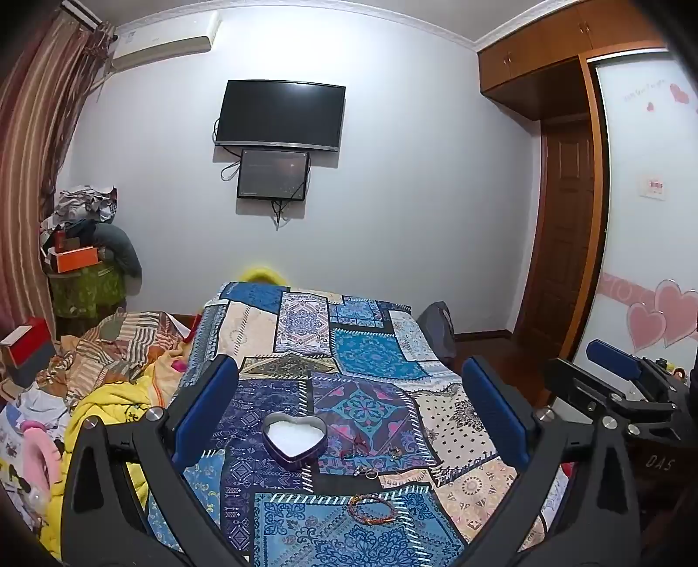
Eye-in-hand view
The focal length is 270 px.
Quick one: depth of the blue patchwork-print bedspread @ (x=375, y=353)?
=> around 78.9 cm
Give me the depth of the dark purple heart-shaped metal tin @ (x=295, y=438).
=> around 34.4 cm
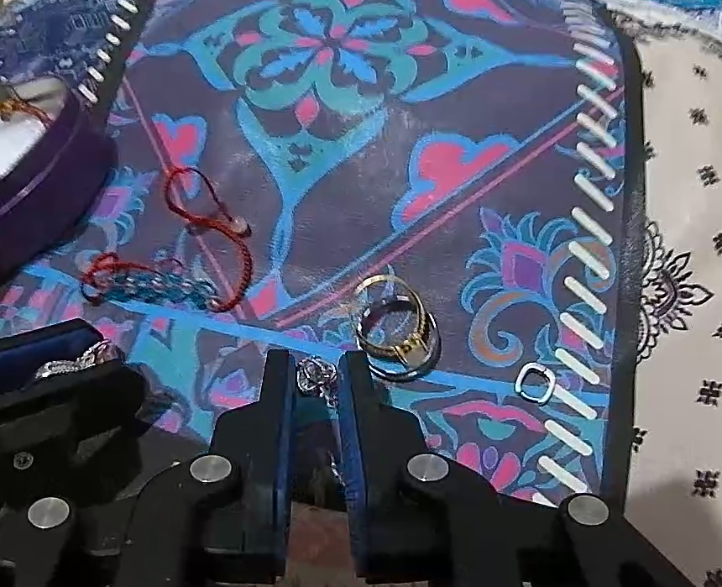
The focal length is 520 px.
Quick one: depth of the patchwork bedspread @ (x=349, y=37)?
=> around 16.3 cm
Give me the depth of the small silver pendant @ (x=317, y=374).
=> around 13.1 cm
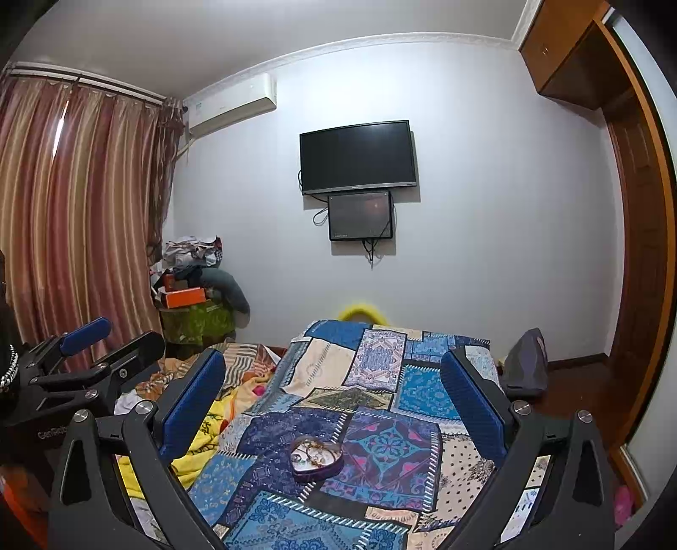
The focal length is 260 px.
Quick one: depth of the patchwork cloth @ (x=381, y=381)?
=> around 76.3 cm
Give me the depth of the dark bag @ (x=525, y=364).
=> around 117.1 cm
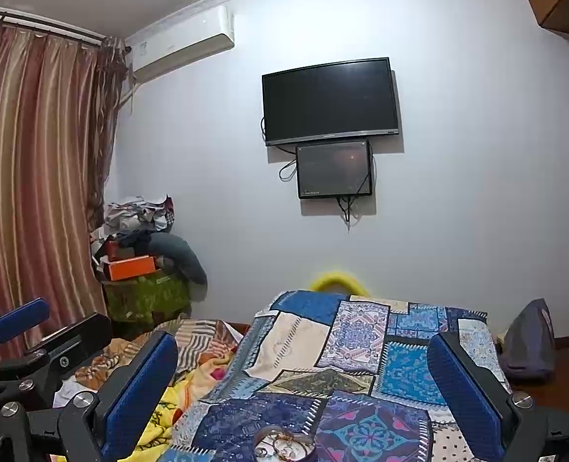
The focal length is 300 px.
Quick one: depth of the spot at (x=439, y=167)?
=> around 140.3 cm
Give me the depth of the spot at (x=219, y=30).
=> around 157.9 cm
